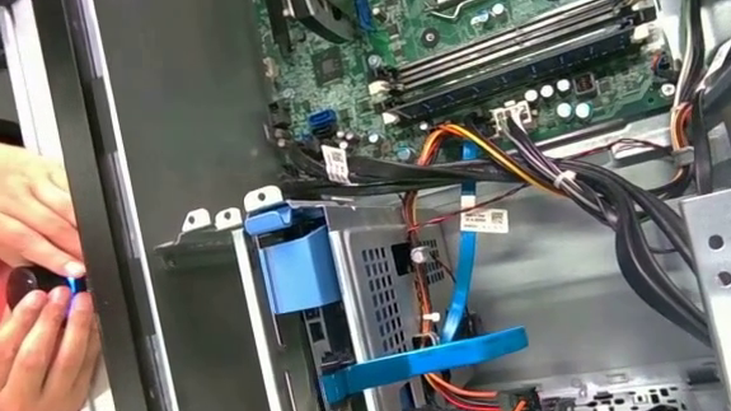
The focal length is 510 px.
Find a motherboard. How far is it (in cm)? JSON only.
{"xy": [399, 31], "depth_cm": 31.8}
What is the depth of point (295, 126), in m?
0.349
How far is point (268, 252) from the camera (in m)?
0.193
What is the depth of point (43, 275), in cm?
41.5
